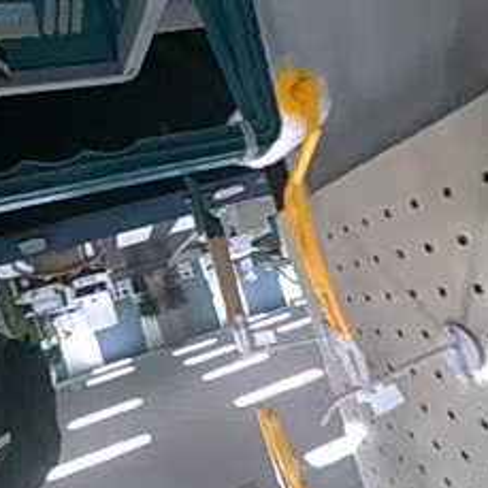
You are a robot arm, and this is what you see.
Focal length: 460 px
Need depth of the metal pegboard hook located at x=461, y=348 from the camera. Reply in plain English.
Depth: 28.0 cm.
